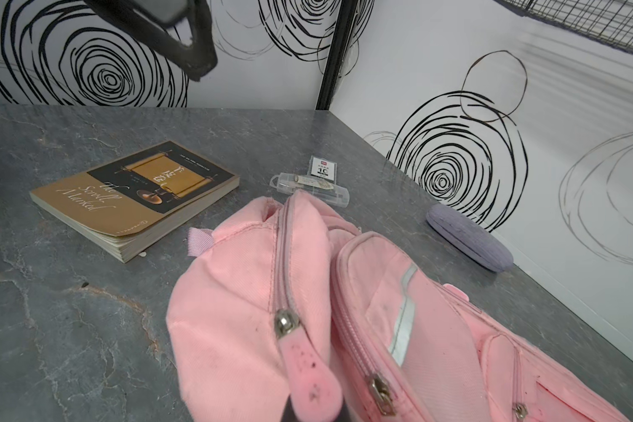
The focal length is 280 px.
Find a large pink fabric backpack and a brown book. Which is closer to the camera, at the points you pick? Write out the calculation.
Large pink fabric backpack: pixel (309, 317), depth: about 11.1 cm
Brown book: pixel (126, 201), depth: about 35.4 cm
Depths: 11.1 < 35.4
Answer: large pink fabric backpack
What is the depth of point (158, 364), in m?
0.25
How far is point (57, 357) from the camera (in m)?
0.24
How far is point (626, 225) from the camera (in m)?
0.44
